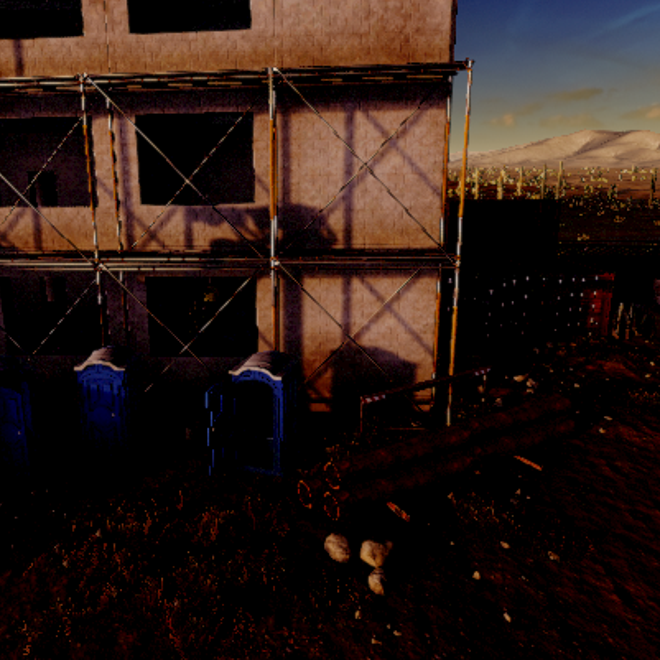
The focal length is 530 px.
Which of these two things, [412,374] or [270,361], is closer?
[270,361]

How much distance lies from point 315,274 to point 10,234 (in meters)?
8.01

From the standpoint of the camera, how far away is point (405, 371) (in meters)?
14.2

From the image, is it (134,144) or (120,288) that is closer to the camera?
(134,144)

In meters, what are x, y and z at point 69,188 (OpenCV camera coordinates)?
(-10.59, -5.77, 20.00)

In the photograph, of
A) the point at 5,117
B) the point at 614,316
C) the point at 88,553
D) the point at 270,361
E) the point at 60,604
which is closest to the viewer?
the point at 60,604

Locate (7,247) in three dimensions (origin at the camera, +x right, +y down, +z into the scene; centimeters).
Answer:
(-848, -216, 1280)

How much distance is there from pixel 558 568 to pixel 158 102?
40.7 feet

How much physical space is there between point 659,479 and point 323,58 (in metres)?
11.6

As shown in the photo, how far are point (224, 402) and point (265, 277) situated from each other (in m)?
3.94

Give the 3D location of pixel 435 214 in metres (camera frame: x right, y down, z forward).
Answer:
(2.51, -2.85, 13.15)

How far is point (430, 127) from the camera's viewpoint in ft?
41.3

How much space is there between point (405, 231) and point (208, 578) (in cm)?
888

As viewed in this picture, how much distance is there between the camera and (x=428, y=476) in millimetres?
10575

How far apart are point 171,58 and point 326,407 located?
9.60 meters

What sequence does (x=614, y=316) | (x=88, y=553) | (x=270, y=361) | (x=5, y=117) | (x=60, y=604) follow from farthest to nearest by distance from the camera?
1. (x=614, y=316)
2. (x=5, y=117)
3. (x=270, y=361)
4. (x=88, y=553)
5. (x=60, y=604)

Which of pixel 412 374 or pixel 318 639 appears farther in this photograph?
pixel 412 374

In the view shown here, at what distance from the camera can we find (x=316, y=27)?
1185 cm

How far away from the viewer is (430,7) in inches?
468

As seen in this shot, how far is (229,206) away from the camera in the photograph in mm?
12822

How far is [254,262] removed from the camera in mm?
11496

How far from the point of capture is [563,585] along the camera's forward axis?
28.6ft

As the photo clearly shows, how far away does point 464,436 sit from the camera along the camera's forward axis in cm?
1138
